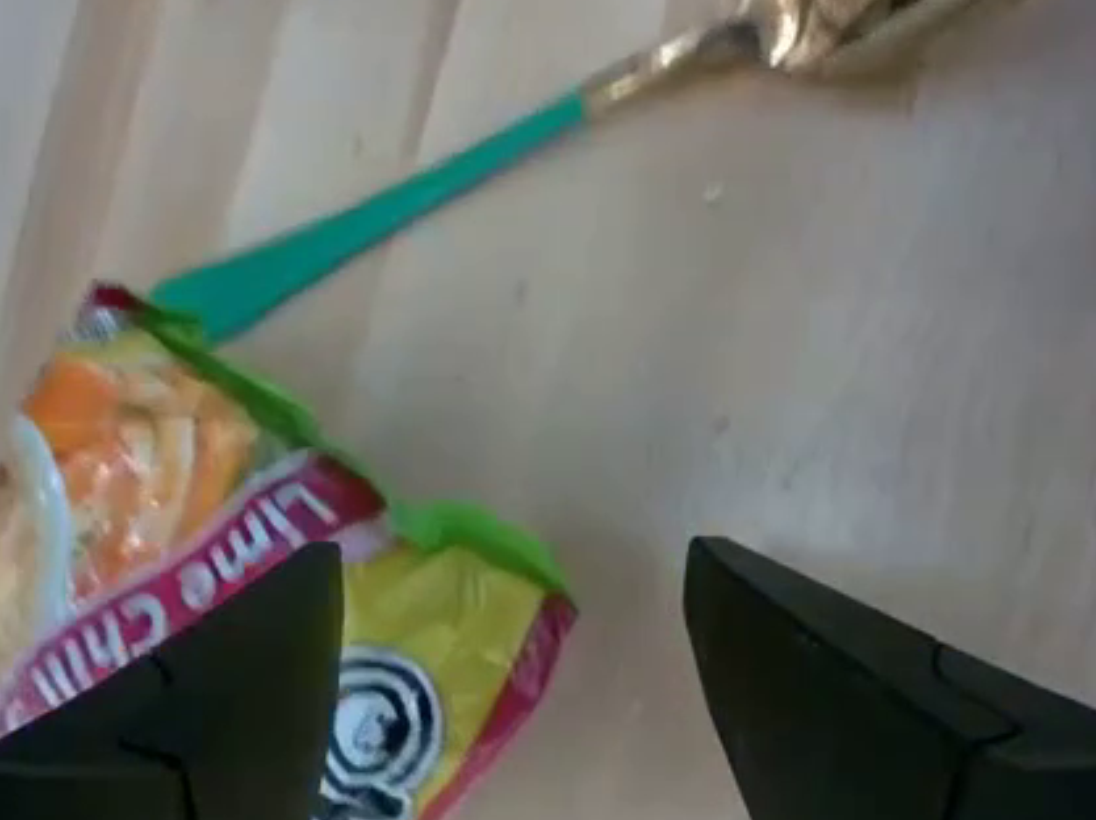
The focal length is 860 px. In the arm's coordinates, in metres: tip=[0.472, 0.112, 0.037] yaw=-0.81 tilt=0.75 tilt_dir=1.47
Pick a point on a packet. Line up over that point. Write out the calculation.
Packet: pixel (400, 629)
Going straight down, the gripper lands at: (588, 588)
Error right in the image ~ -0.023 m
Error up in the image ~ -0.005 m
Image right, in the arm's axes = (cos(yaw), sin(yaw)) = (cos(-0.81), sin(-0.81)) = (0.689, -0.724)
Image up, in the arm's axes = (-sin(yaw), cos(yaw)) = (0.724, 0.689)
Move = error right * image right + error up * image up = -0.023 * (0.689, -0.724) + (-0.005) * (0.724, 0.689) = (-0.019, 0.013) m
Target = tip + move = (0.472, 0.112) + (-0.019, 0.013) = (0.453, 0.125) m
Distance to move = sqrt((-0.019)**2 + 0.013**2) = 0.023 m
Lined up already (within 0.02 m)? 0.023 >= 0.02, so no
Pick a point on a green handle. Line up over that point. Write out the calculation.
Green handle: pixel (400, 211)
Going straight down, the gripper lands at: (588, 588)
Error right in the image ~ -0.043 m
Error up in the image ~ 0.075 m
Image right, in the arm's axes = (cos(yaw), sin(yaw)) = (cos(-0.81), sin(-0.81)) = (0.689, -0.724)
Image up, in the arm's axes = (-sin(yaw), cos(yaw)) = (0.724, 0.689)
Move = error right * image right + error up * image up = -0.043 * (0.689, -0.724) + 0.075 * (0.724, 0.689) = (0.025, 0.083) m
Target = tip + move = (0.472, 0.112) + (0.025, 0.083) = (0.497, 0.195) m
Distance to move = sqrt(0.025**2 + 0.083**2) = 0.087 m
Lined up already (within 0.02 m)? 0.087 >= 0.02, so no
